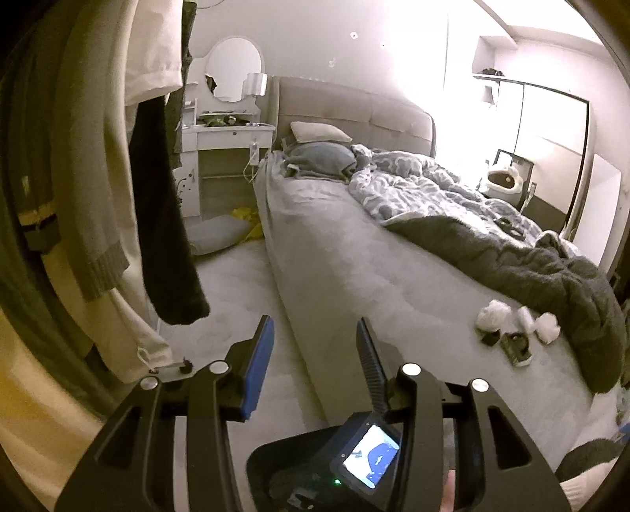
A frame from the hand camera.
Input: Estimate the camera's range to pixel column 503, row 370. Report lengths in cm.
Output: around 27.6 cm
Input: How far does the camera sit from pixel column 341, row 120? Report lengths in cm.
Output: around 154.2 cm
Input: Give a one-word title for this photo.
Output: Bedroom
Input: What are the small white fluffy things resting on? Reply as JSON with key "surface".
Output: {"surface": "bed"}
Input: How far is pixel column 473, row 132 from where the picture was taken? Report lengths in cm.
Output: around 187.9 cm
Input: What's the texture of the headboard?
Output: padded, with stitched panels
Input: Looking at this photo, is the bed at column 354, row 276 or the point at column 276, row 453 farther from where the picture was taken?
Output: the bed
